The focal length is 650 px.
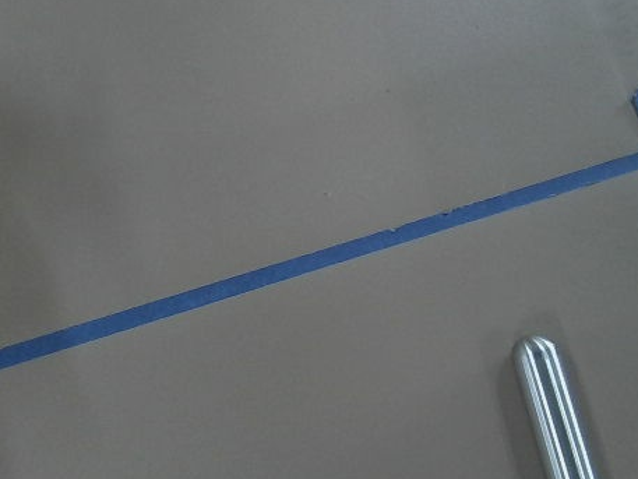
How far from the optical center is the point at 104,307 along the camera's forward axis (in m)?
0.339

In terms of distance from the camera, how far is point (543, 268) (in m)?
0.357

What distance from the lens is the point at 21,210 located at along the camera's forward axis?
345 millimetres

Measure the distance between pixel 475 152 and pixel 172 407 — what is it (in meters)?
0.214

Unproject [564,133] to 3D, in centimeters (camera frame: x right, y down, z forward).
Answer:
(14.3, -6.2, 37.4)

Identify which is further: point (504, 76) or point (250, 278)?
point (504, 76)

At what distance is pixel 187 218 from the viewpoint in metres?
0.350

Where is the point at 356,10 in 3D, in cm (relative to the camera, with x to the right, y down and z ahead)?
(2.2, -13.4, 38.0)

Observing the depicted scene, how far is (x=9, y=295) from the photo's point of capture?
13.27 inches

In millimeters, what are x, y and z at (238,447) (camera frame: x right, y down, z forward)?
(-41, 105, 330)

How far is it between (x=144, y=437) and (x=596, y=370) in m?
0.241

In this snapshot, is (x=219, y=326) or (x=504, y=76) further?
(x=504, y=76)

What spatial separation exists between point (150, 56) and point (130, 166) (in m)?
0.064

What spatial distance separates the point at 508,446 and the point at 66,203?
0.266 metres

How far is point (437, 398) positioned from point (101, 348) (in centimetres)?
17.6

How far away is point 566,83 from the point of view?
38.0cm

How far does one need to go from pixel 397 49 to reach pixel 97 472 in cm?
27.8

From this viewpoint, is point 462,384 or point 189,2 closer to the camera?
point 462,384

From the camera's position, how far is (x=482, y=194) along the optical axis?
1.192 ft

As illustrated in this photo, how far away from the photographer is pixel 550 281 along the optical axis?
35.6 cm

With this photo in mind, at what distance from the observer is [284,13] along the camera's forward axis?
0.376 m
